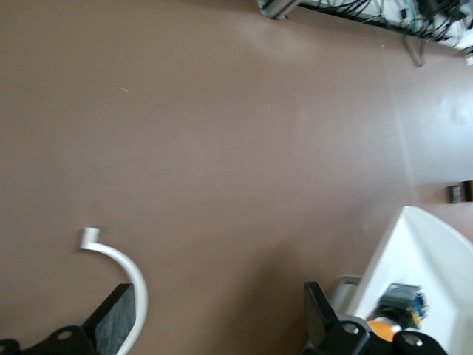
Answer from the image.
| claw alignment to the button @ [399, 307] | Right 23.5 centimeters, down 13.5 centimeters. |
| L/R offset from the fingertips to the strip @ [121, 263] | Left 13.9 centimeters. |
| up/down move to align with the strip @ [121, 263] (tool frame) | Down 6.0 centimeters. |
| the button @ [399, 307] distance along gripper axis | 22.3 centimeters. |
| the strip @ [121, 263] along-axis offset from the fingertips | 19.3 centimeters. |
